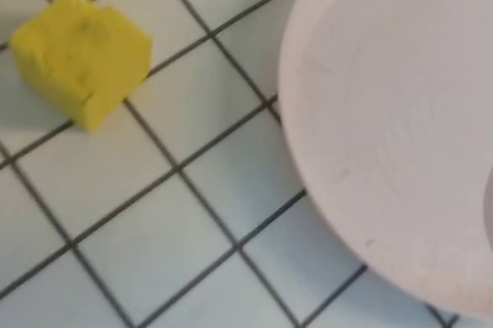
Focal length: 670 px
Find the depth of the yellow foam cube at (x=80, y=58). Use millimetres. 251 millimetres
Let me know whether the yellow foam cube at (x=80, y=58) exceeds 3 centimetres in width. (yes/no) Yes
